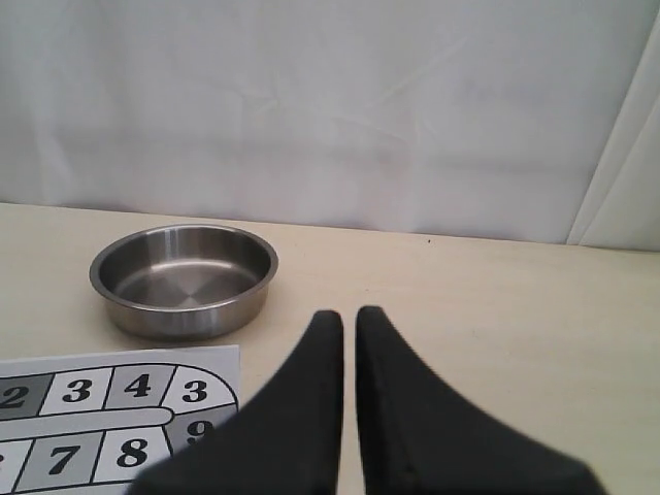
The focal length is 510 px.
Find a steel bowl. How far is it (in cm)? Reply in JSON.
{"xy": [177, 283], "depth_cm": 55.4}
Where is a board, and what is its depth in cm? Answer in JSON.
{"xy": [88, 420], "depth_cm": 37.8}
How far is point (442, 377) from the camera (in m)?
0.449
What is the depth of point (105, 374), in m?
0.421
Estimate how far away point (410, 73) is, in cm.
63.2
